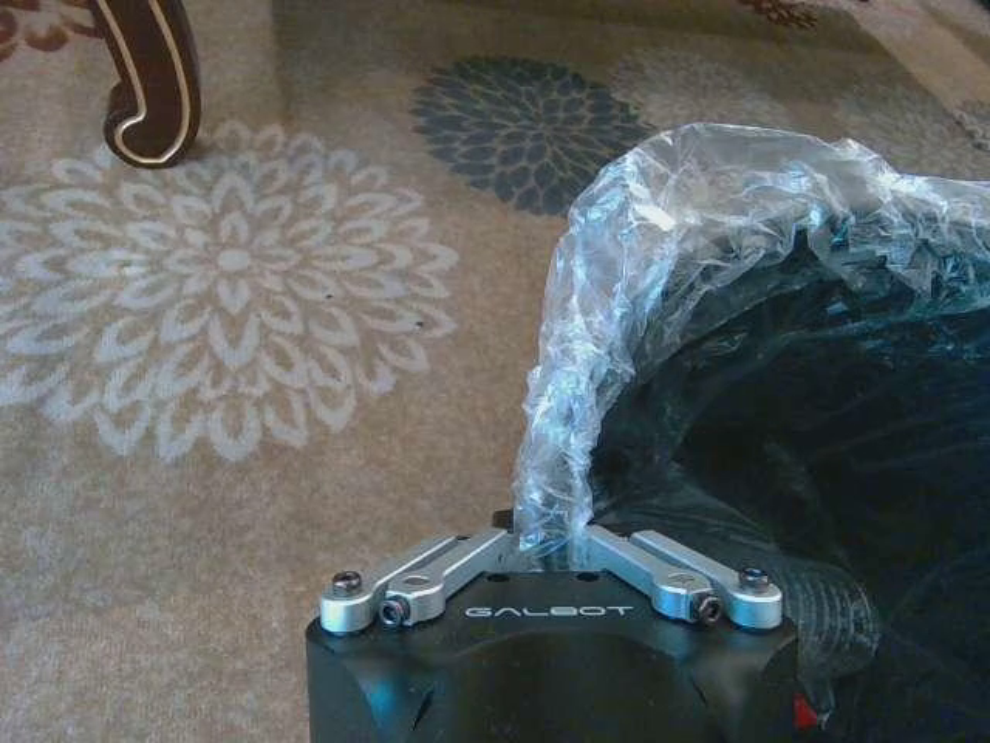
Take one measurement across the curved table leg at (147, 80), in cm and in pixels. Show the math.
True span ≈ 7.4 cm
Opposite edges: (117, 84), (197, 76)
Span in the image = √((197 - 117)² + (84 - 76)²) = 80 px
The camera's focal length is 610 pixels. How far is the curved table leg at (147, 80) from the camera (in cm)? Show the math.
Depth = focal length × true span / span in the image = 610 × 7.4 / 80 = 56.4 cm
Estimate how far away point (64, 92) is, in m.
0.685
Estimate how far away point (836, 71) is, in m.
1.216
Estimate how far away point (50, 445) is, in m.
0.466
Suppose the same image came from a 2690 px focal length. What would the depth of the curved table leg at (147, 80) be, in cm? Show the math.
Depth = focal length × true span / span in the image = 2690 × 7.4 / 80 = 248.8 cm
